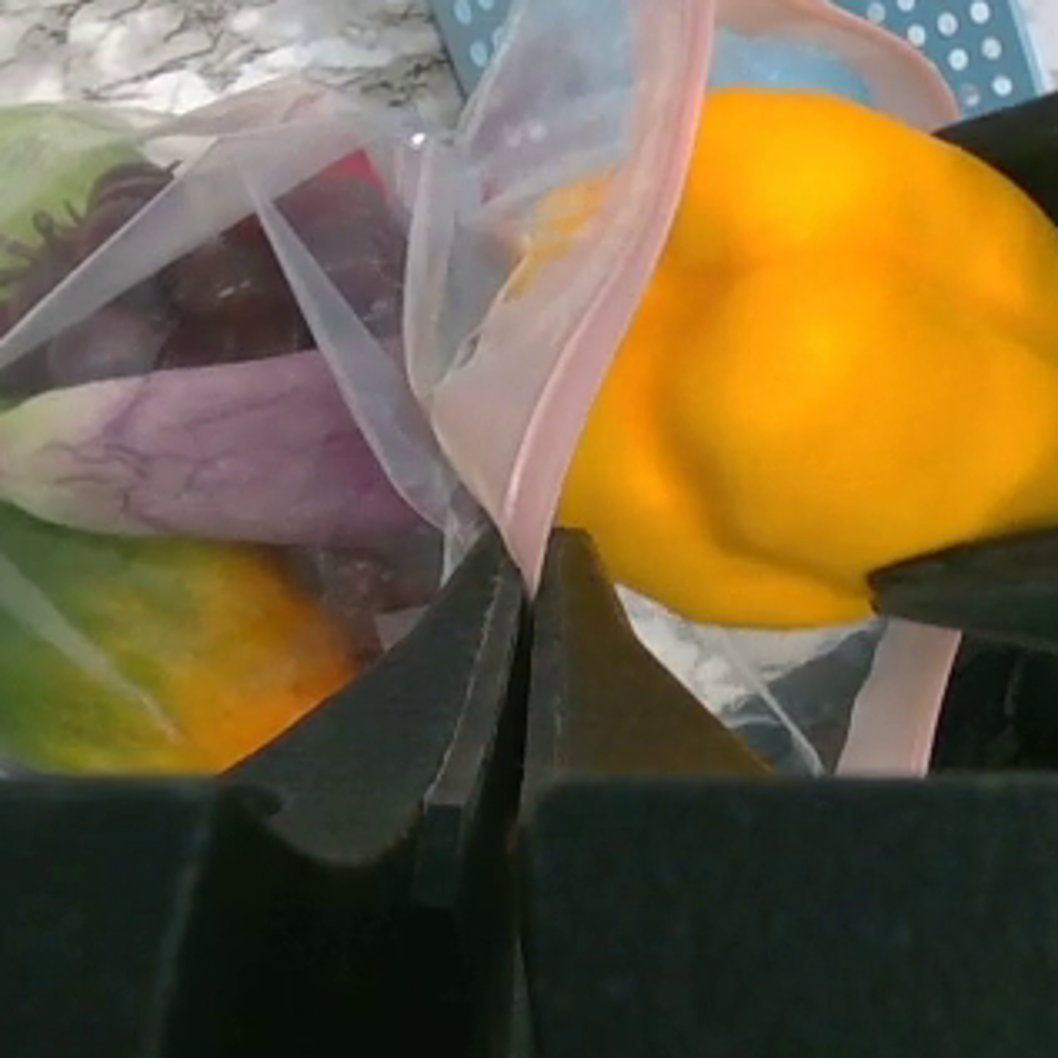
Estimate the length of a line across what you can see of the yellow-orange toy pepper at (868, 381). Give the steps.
True size ≈ 6.8 cm
Opposite edges: (777, 625), (955, 149)
Size in the image = sqrt((955 - 777)^2 + (625 - 149)^2) = 508 px
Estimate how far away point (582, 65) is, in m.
0.17
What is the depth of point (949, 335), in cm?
16.1
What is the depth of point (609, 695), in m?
0.09
